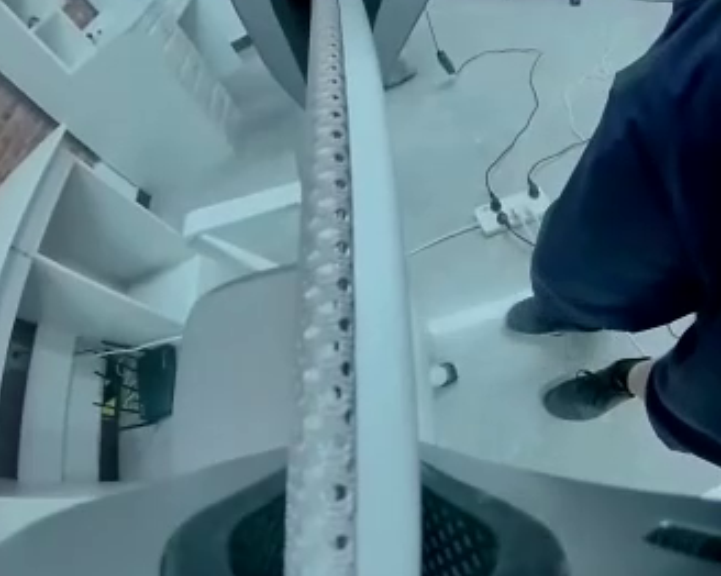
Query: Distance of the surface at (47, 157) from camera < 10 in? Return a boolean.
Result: False
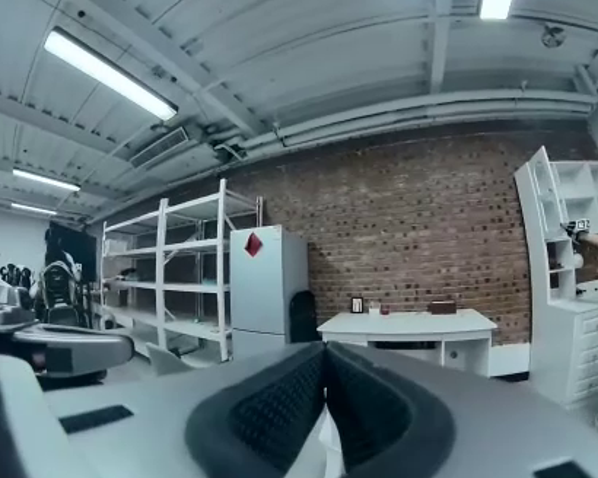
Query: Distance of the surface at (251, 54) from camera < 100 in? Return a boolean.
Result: True
